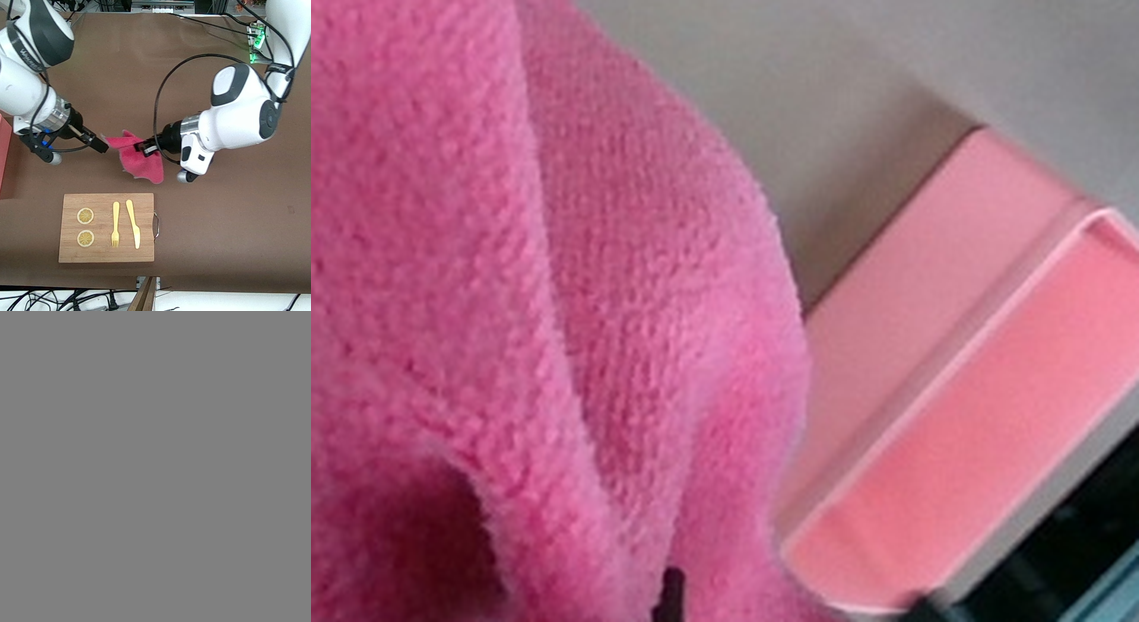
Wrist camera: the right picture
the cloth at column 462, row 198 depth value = 4.7 inches
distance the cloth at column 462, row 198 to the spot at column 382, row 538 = 1.4 inches
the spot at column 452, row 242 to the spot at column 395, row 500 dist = 1.1 inches
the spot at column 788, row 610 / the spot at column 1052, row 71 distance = 25.3 inches
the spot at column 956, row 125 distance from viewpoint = 29.5 inches
